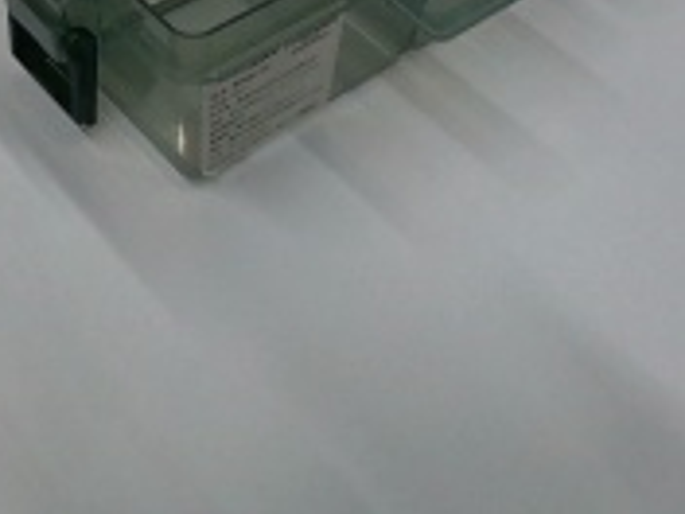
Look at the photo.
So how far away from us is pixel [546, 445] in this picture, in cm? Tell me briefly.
Pixel [546, 445] sits 15.4 cm from the camera.
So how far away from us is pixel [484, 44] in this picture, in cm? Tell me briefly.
Pixel [484, 44] sits 20.8 cm from the camera.
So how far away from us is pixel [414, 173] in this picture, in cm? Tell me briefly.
Pixel [414, 173] sits 18.3 cm from the camera.
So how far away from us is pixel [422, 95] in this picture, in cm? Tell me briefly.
Pixel [422, 95] sits 19.6 cm from the camera.
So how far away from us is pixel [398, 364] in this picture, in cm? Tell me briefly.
Pixel [398, 364] sits 15.8 cm from the camera.
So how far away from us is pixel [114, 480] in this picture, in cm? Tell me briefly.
Pixel [114, 480] sits 13.9 cm from the camera.
